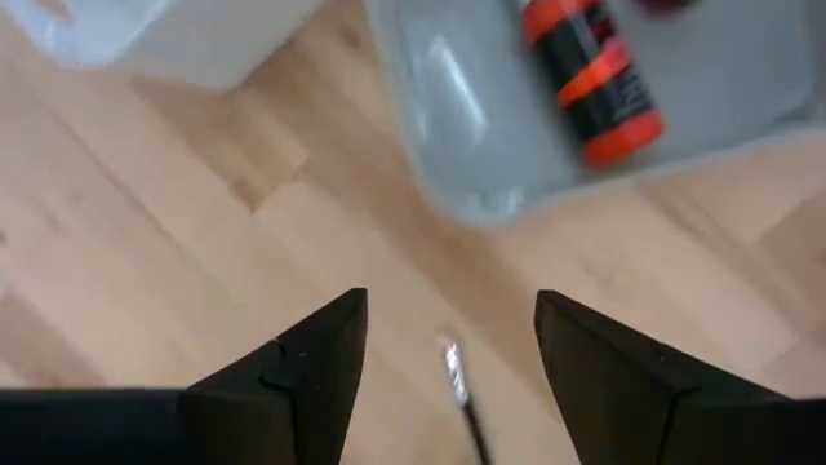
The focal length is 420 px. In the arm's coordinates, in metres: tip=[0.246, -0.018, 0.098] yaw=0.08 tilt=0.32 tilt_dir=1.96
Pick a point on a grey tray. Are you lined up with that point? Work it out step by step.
Grey tray: pixel (727, 56)
Going straight down, the gripper lands at: (455, 258)
Gap right in the picture: about 0.127 m
Gap up in the picture: about 0.098 m
Picture right, in the arm's axes = (cos(yaw), sin(yaw)) = (cos(0.08), sin(0.08)) = (0.997, 0.080)
Picture up, in the arm's axes = (-sin(yaw), cos(yaw)) = (-0.080, 0.997)
Move = gap right * picture right + gap up * picture up = 0.127 * (0.997, 0.080) + 0.098 * (-0.080, 0.997) = (0.119, 0.108) m
Target = tip + move = (0.246, -0.018) + (0.119, 0.108) = (0.365, 0.090) m
Distance to move = sqrt(0.119^2 + 0.108^2) = 0.161 m
Lined up (within 0.02 m)? 0.161 >= 0.02, so no
